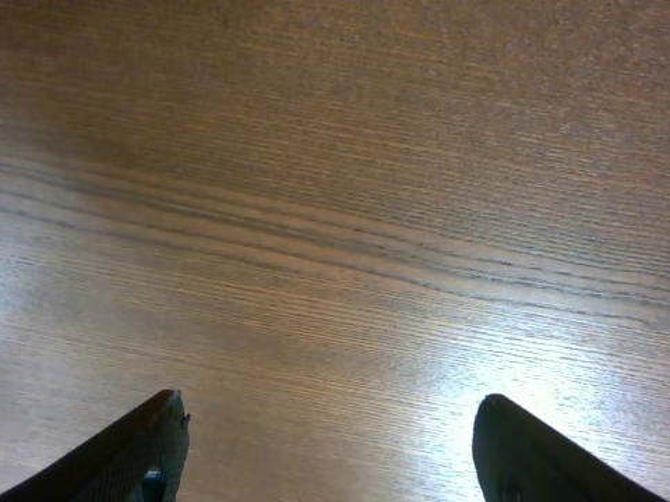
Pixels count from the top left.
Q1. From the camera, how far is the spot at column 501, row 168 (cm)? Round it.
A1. 21

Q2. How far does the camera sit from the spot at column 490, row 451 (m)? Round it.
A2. 0.09

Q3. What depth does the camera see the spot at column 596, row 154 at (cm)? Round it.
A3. 21

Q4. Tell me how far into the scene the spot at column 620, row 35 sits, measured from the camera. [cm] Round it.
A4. 19

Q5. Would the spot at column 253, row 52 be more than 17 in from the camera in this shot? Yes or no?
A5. no

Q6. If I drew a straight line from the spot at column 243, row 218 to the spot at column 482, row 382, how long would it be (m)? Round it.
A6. 0.16

